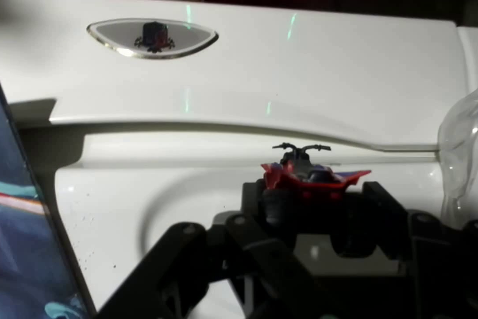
In this picture, the magazine at (7, 150) is positioned, with respect to the chrome-rimmed oval badge at (179, 40), to the left.
In image terms, the vertical direction the chrome-rimmed oval badge at (179, 40) must move to reach the magazine at (7, 150) is down.
